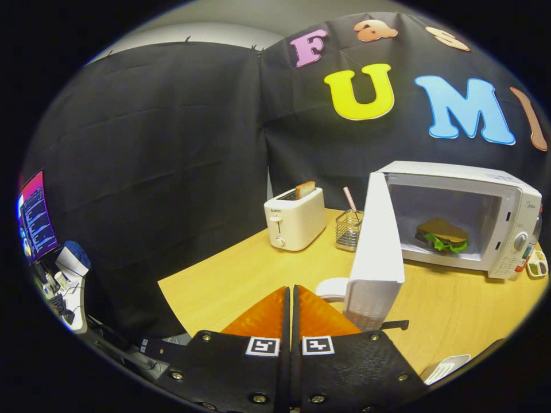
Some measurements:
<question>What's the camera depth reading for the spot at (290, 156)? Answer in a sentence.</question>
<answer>The camera is 97 centimetres from the spot at (290, 156).</answer>
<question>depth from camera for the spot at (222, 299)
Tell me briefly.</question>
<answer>38 centimetres.</answer>
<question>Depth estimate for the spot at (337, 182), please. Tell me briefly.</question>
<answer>Roughly 81 centimetres from the viewpoint.</answer>
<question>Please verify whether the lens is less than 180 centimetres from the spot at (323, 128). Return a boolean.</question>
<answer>true</answer>
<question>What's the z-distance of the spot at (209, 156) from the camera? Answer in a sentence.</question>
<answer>I'd say 86 centimetres.</answer>
